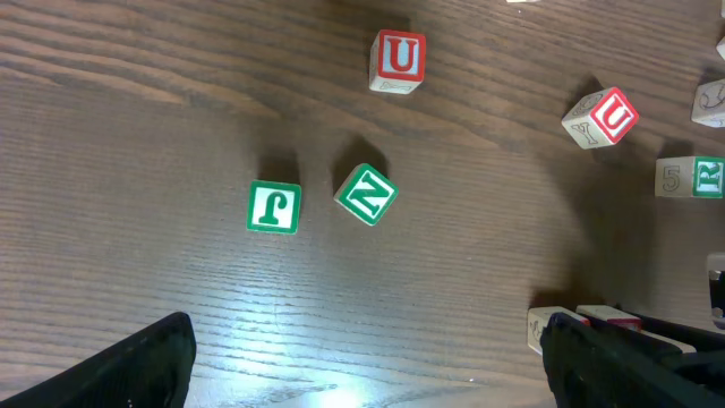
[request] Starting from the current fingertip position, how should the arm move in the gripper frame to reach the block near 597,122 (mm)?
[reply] Right by 162mm, then up by 11mm, then forward by 183mm
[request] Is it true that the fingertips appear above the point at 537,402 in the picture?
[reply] Yes
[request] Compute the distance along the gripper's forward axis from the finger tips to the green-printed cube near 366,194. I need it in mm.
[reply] 138mm
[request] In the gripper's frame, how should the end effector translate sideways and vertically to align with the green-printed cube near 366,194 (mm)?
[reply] Right by 1mm, then down by 23mm
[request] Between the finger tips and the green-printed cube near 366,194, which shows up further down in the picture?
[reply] The finger tips
